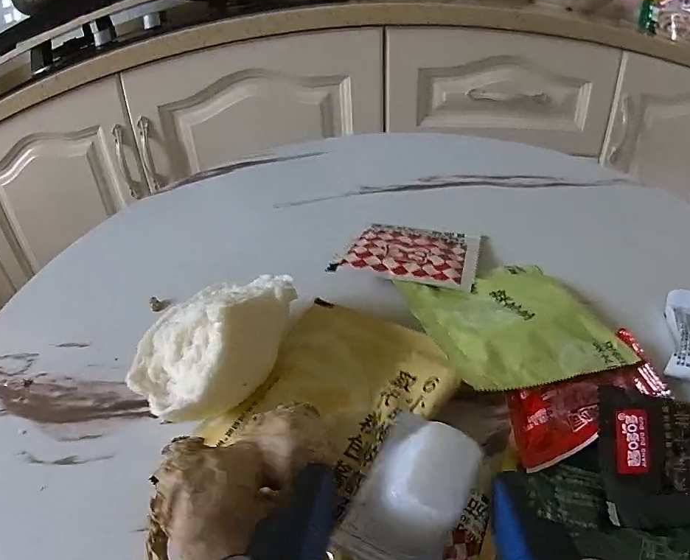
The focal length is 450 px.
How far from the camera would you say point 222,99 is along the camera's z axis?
0.648 m

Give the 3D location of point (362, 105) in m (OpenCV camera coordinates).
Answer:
(0.019, -0.269, 0.673)

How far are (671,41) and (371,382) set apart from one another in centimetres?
88.8

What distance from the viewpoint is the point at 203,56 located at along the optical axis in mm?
603

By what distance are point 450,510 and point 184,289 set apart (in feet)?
0.567

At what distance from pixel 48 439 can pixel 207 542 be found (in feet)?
0.349

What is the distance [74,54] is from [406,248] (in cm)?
83.5

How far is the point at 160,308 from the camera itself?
0.215 metres

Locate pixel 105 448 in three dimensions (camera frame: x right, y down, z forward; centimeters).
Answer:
(-9.6, 6.0, 15.4)

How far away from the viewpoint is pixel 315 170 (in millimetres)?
315

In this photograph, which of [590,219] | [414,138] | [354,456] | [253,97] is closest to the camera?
[354,456]

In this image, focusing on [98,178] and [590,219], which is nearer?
[590,219]

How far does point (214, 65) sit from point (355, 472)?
64.7cm

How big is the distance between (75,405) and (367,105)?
24.04 inches

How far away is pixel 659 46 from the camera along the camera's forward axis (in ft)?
1.922

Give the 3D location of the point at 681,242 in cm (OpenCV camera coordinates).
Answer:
(20.5, -3.3, 23.2)

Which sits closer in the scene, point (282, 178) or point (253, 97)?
point (282, 178)

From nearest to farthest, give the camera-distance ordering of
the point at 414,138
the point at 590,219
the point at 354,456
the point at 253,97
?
the point at 354,456 < the point at 590,219 < the point at 414,138 < the point at 253,97

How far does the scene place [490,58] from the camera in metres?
0.628

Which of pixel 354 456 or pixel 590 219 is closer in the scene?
pixel 354 456

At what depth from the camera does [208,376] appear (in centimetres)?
13.6

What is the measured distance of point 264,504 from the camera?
0.379 feet

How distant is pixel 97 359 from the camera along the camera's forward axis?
193 millimetres
